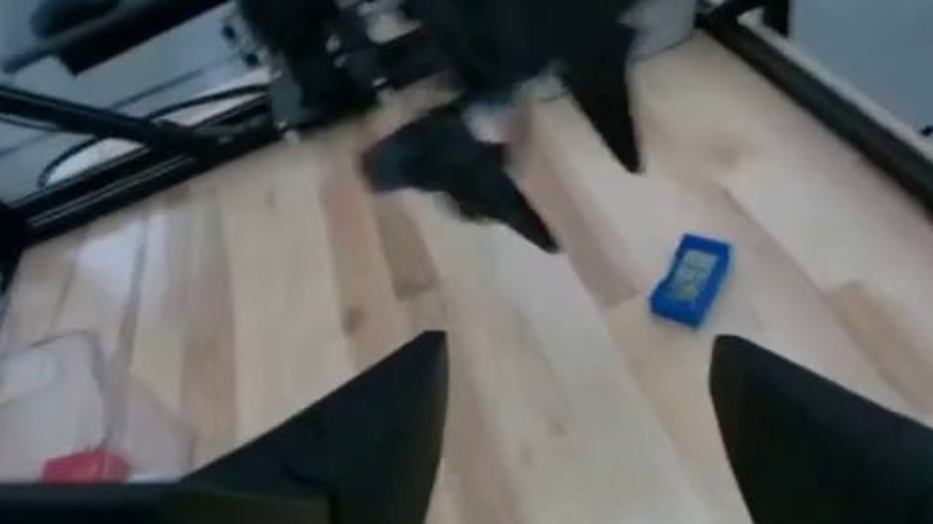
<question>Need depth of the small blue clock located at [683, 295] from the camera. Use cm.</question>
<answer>40.7</answer>
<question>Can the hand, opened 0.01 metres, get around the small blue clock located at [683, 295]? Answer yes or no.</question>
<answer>No.</answer>
